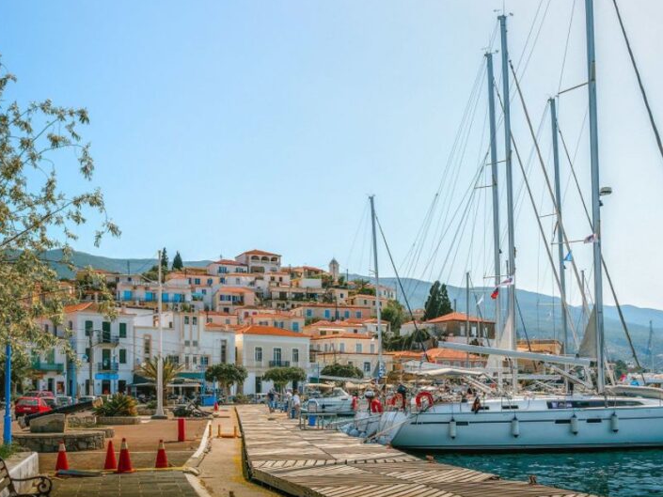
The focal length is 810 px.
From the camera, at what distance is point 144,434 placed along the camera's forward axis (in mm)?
29783

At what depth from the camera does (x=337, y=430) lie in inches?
1295

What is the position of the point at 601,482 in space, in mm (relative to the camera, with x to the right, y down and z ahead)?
(8418, 7306, 24867)

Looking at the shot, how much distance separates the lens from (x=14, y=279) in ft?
45.1

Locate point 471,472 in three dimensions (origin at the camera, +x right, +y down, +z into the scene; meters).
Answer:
(3.04, 4.85, 17.44)

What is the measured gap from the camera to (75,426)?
32172mm

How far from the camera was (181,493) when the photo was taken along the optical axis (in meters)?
14.5

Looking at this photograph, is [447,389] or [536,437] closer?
[536,437]

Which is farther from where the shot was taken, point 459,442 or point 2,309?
point 459,442

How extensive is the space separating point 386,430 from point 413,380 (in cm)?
1787

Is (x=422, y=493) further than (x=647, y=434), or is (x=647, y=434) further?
(x=647, y=434)

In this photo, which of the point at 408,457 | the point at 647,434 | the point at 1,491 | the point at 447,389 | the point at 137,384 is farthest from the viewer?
the point at 137,384

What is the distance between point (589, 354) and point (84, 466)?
20707 millimetres

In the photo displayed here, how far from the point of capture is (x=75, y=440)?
73.0ft

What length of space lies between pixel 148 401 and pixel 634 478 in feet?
149

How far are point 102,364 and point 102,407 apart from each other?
42675 mm

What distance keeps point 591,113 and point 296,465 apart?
20292 mm

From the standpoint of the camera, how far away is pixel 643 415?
31.4 m

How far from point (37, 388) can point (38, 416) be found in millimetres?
55478

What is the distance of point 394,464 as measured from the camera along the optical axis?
1945 cm

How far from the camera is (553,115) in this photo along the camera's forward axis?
46785mm

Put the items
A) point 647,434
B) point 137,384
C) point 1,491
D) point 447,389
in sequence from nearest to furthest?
point 1,491 < point 647,434 < point 447,389 < point 137,384

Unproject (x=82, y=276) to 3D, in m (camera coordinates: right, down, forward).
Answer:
(-4.78, 0.54, 15.93)
